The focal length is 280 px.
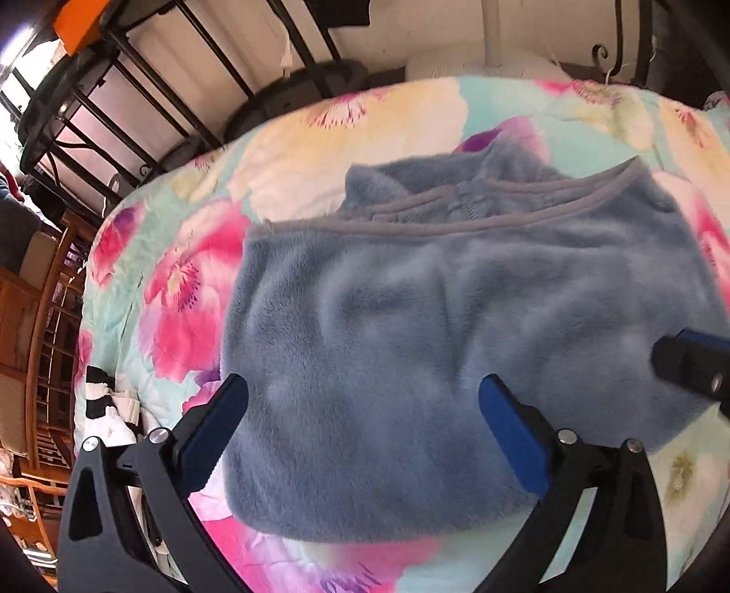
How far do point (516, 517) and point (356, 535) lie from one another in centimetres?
8.7

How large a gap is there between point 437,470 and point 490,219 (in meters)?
0.14

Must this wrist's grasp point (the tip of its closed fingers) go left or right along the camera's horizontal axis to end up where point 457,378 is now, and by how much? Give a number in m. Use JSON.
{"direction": "right", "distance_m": 0.048}

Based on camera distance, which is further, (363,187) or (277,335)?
(363,187)

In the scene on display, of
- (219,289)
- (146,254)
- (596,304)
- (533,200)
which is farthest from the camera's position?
(146,254)

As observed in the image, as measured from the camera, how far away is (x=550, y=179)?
161 mm

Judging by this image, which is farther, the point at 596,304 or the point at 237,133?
the point at 237,133

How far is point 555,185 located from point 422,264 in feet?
0.39

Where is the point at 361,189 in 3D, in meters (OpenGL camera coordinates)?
(-0.002, 0.076, -0.182)

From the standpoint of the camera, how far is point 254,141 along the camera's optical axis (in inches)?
11.05

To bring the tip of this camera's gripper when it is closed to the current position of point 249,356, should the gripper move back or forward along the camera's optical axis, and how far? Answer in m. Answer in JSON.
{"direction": "forward", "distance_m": 0.024}

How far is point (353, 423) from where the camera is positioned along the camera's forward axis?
13.7 centimetres

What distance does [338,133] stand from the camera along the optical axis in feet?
0.81

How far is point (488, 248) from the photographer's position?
144 millimetres

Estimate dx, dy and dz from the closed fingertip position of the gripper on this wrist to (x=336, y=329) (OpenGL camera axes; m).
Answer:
(-0.015, 0.019, -0.022)

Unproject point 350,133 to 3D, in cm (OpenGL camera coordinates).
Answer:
(-1.3, 16.4, -24.4)

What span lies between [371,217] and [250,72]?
71.8cm

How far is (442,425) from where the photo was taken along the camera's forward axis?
126mm

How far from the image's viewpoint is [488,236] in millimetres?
150

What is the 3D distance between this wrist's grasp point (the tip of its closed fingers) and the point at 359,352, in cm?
1.8

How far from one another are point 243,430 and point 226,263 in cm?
15.5

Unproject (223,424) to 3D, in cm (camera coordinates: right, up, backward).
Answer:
(-5.0, -4.5, -8.5)

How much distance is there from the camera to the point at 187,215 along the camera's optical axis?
0.971ft

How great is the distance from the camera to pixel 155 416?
0.21 meters

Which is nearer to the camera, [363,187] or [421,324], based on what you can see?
[421,324]

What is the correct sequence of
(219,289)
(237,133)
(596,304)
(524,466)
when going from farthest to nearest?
(237,133)
(219,289)
(596,304)
(524,466)

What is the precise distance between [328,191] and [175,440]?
0.716 ft
